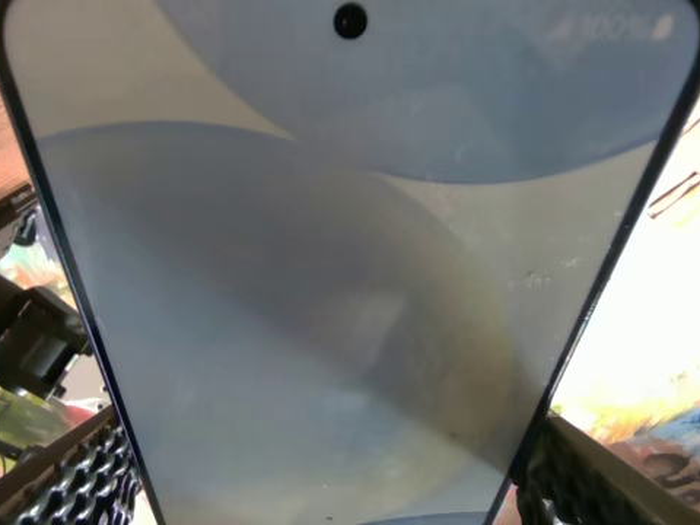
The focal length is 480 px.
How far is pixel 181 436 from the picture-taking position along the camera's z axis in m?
0.08

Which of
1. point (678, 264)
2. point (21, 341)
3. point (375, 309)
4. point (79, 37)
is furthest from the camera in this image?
point (678, 264)

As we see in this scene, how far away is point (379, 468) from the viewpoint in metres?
0.09

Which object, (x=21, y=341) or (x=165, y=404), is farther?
(x=21, y=341)

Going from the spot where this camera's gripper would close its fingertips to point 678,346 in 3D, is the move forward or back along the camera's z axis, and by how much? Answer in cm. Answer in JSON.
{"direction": "forward", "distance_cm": 109.8}

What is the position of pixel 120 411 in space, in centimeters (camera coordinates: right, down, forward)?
(-3.9, 2.6, 7.8)

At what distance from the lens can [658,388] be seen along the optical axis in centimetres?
128.0

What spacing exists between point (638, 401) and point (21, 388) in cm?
142.0

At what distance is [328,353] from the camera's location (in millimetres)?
73

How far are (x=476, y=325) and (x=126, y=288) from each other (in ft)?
0.17

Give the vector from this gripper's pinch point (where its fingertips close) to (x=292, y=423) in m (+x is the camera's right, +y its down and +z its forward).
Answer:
(-0.001, -0.006, -0.014)

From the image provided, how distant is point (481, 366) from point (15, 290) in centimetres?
48.2

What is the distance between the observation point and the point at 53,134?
0.173ft

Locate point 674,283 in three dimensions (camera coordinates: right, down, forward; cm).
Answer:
(70.2, 4.6, 108.3)

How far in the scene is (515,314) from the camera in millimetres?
69

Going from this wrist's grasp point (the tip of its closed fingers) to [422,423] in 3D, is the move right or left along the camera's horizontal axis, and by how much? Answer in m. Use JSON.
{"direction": "right", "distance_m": 0.021}

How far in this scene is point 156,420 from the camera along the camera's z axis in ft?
0.26

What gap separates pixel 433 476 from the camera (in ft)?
0.29

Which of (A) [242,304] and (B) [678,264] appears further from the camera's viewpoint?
(B) [678,264]

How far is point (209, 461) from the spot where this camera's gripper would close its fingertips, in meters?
0.02

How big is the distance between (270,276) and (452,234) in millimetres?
25

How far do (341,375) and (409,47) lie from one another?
48 millimetres

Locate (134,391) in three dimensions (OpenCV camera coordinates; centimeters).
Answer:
(-3.6, 2.1, 7.6)

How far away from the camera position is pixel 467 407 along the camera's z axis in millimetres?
80

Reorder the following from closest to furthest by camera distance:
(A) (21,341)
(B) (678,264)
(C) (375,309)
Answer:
(C) (375,309) < (A) (21,341) < (B) (678,264)

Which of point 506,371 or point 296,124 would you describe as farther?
point 506,371
